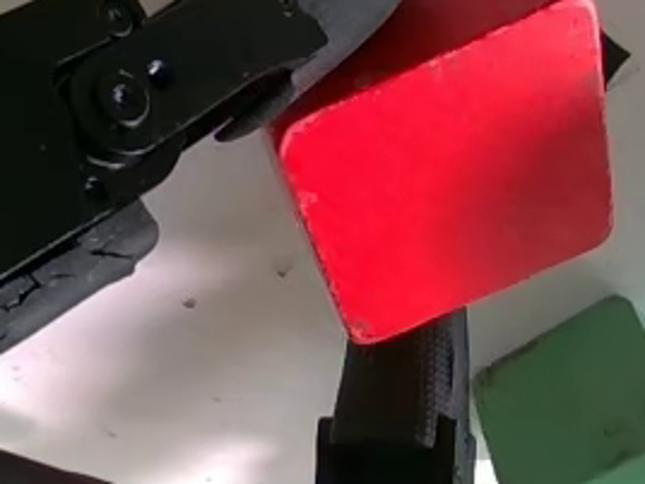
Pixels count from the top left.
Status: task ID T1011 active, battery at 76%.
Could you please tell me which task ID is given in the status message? The task ID is T1011.
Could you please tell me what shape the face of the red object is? It is roughly square with rounded corners.
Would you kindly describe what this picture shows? A black robotic gripper is positioned around a red block above a pale, marked surface, with a green block at the lower right.
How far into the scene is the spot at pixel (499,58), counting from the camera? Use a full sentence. In camera coordinates, the spot at pixel (499,58) has a depth of 131 mm.
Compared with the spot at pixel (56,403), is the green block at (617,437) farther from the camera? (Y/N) N
